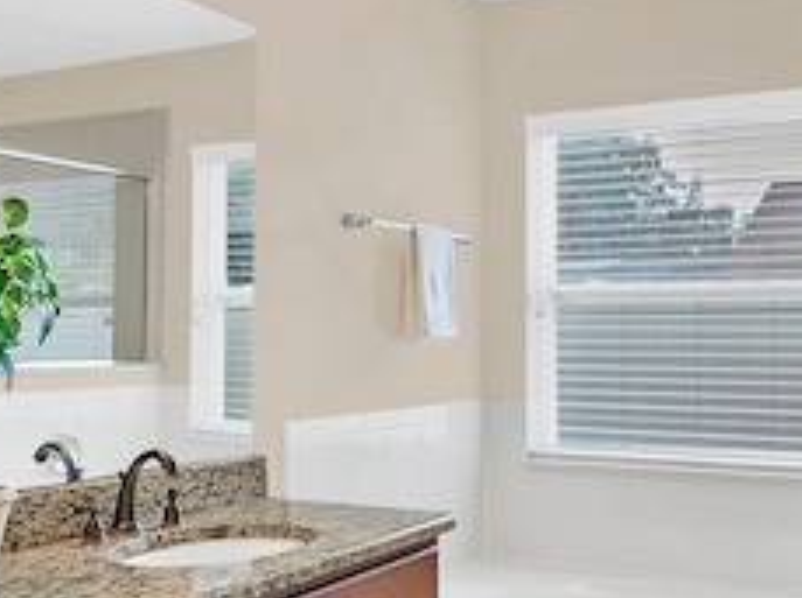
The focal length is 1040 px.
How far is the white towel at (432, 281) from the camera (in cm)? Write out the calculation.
Edge pixels: (435, 225), (435, 339)
Physical size ≈ 35.9 cm
Size in the image = 339 - 225 = 114 px
Distance = focal length × physical size / size in the image = 1040 × 35.9 / 114 = 327.5 cm
